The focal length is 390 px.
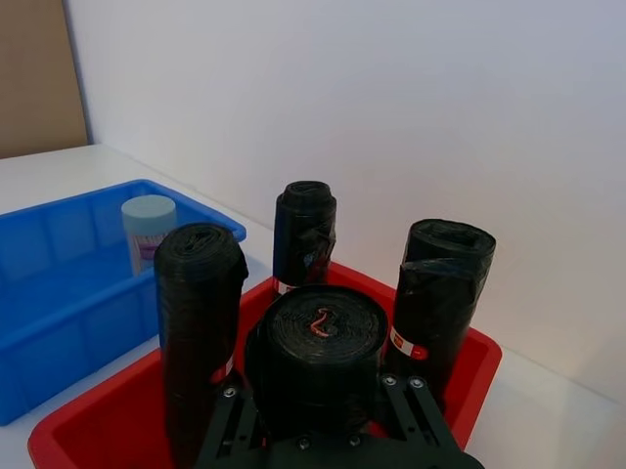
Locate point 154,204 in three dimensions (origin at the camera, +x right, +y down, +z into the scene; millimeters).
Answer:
(-153, -30, 372)

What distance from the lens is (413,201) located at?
0.378 m

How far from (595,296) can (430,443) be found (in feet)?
0.861

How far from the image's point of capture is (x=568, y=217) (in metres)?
0.298

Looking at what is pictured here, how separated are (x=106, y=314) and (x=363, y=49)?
31.4cm

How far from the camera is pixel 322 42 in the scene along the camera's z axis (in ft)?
1.240

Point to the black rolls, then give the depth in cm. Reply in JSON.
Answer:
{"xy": [311, 357], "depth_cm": 12.2}

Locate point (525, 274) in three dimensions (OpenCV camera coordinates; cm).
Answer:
(18.7, 3.4, 33.5)

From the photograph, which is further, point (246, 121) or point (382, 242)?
point (246, 121)

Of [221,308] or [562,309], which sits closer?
[221,308]

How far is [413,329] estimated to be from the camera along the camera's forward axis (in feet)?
0.736

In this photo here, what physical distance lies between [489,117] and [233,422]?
0.967ft

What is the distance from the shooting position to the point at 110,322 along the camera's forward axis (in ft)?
0.947

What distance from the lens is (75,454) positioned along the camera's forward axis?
20.0 centimetres

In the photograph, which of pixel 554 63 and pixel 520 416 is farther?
pixel 520 416

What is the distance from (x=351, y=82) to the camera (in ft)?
1.225

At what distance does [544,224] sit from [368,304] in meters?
0.238

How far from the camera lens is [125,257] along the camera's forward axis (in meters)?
0.429
